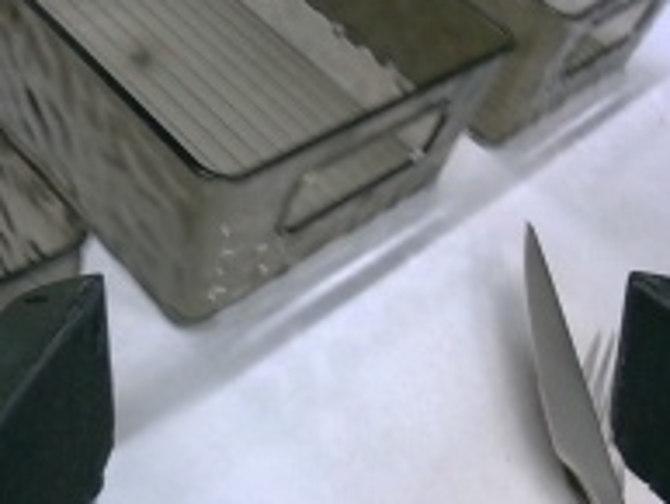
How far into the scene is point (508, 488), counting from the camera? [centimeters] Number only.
25.8
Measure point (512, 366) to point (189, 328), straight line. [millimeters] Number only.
124
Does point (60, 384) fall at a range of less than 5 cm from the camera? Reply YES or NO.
NO
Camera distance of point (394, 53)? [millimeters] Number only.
337
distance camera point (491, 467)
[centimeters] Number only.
26.2
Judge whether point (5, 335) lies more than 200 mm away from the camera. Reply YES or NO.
NO
